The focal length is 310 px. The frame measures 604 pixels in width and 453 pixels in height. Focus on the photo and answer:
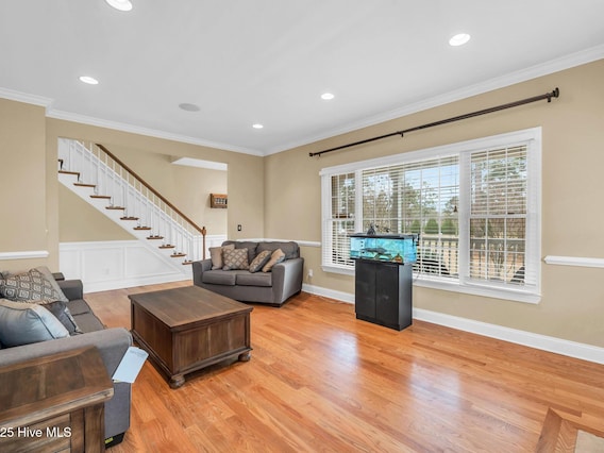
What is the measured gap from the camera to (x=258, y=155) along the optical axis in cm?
605

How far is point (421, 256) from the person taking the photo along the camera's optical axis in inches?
144

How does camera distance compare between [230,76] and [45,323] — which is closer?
[45,323]

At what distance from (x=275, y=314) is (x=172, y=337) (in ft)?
6.10

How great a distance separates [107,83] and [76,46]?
2.19 feet

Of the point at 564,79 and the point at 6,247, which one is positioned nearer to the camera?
the point at 564,79

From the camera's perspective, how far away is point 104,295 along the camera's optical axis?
5256 millimetres

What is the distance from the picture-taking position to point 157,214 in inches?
256

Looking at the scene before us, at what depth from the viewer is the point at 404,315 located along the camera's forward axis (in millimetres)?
3458

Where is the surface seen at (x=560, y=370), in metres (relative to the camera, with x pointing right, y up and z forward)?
(2.11, -1.17, 2.41)

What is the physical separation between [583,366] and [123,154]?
7610 mm

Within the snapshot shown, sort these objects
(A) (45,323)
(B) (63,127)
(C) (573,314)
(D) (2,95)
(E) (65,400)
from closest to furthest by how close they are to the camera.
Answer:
(E) (65,400), (A) (45,323), (C) (573,314), (D) (2,95), (B) (63,127)

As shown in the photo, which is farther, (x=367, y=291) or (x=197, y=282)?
(x=197, y=282)

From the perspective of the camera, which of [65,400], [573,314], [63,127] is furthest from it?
[63,127]

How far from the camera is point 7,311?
167cm

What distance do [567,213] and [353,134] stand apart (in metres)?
2.72

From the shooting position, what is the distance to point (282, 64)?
109 inches

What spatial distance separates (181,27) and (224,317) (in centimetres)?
225

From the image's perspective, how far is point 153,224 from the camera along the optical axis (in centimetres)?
642

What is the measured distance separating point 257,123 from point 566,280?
13.0 feet

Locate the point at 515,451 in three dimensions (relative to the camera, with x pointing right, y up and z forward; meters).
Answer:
(1.15, -1.21, 1.60)

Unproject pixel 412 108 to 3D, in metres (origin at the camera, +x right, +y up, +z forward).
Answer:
(1.34, 1.43, 3.67)

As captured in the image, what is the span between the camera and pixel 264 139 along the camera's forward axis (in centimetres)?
524
